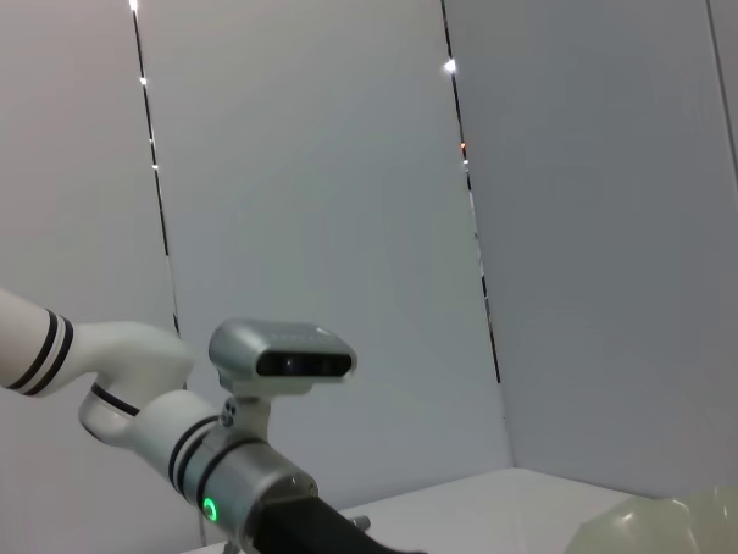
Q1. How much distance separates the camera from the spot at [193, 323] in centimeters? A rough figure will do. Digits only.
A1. 89

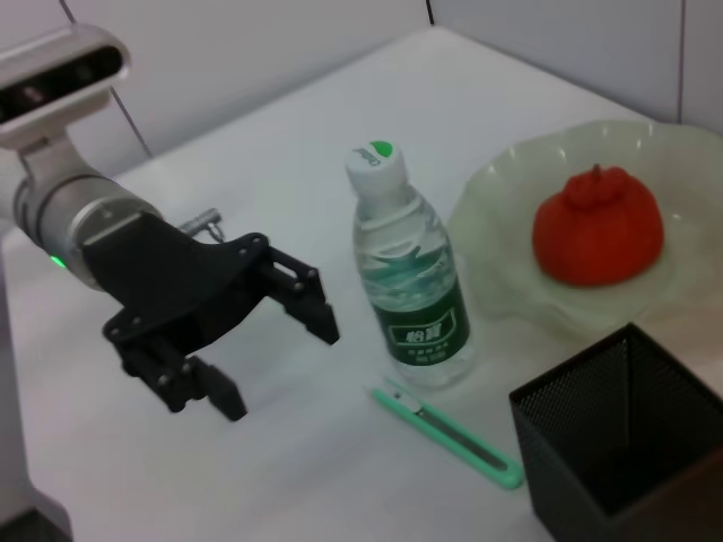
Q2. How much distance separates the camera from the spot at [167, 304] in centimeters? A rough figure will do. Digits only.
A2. 33

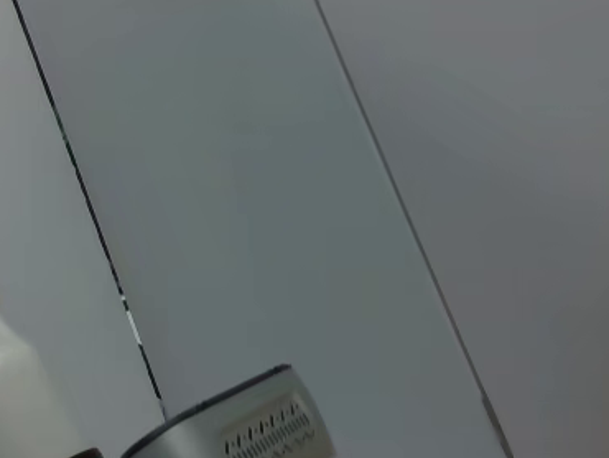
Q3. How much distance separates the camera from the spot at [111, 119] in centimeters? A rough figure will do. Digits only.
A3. 101

